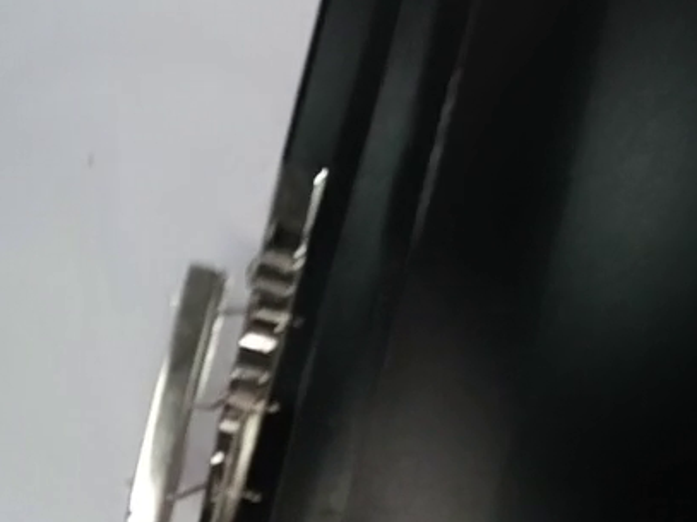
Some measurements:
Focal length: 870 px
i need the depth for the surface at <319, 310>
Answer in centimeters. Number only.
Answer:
23.5
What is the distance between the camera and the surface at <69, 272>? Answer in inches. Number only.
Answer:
9.7
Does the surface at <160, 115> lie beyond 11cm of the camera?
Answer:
Yes.
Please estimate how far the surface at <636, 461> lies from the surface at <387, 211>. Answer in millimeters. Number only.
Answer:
94
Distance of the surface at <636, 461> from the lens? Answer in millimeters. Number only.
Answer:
213
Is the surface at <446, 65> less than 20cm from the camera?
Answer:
No.
